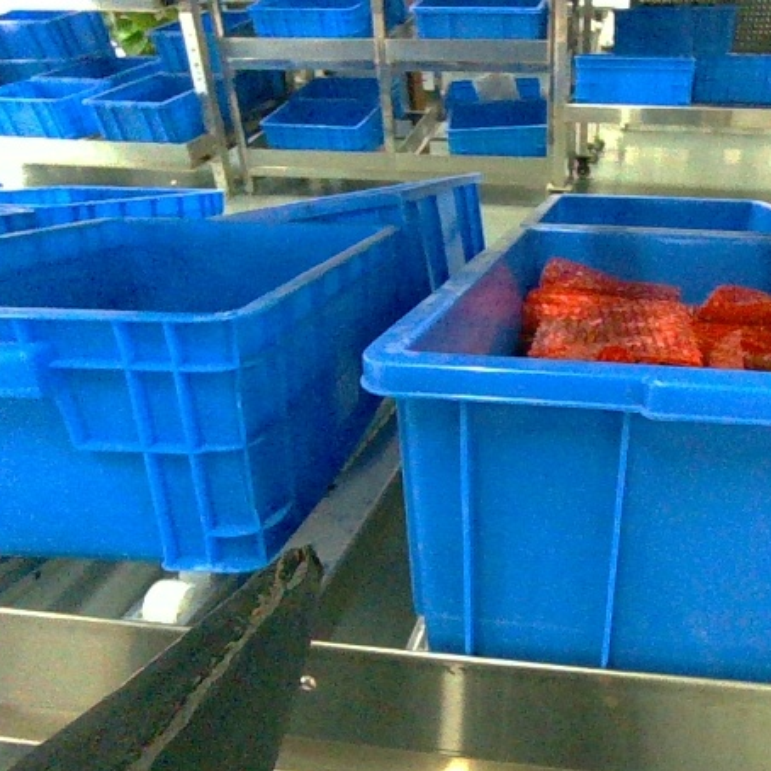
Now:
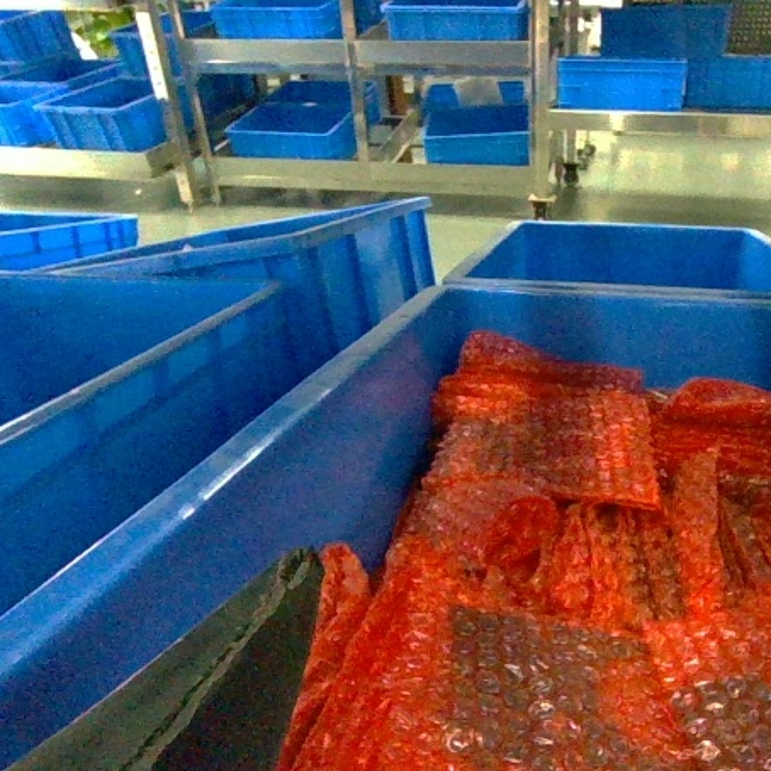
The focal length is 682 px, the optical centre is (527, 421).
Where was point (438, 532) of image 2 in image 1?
hidden
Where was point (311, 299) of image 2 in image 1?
[412, 242]
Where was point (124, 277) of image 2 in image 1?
[266, 223]
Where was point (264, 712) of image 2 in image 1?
on the gripper
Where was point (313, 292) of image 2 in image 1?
[413, 237]
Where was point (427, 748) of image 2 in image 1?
hidden
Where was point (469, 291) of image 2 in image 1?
[545, 231]
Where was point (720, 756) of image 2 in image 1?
hidden
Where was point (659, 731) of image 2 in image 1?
hidden
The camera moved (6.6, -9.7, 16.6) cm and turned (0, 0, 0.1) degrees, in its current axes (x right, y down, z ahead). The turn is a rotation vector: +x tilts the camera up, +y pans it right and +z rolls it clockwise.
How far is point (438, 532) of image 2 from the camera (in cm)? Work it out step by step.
Match in image 1: hidden, so can't triangulate
Estimated depth ≈ 38.3 cm
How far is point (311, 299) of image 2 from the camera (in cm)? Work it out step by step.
Match in image 1: (412, 242)
Lens distortion: small
With the camera's turn undone = (412, 242) rotated by (0, 0, -0.1) degrees = (412, 242)
Shift in x = 412 - 311 = 101 px
Pixels from centre = 412 - 527 = -115 px
Depth = (focal length * move right - pixels from centre * move ahead) / shift = (682 * 6.6 - (-115) * 16.6) / 101 = (4501.2 - (-1909)) / 101 = 6410.2 / 101 = 63.5 cm
